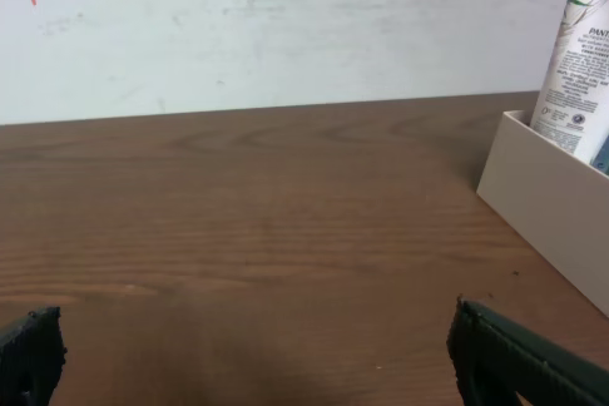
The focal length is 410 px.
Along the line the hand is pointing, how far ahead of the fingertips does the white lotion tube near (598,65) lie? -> 23.1 centimetres forward.
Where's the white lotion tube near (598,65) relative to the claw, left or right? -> Right.
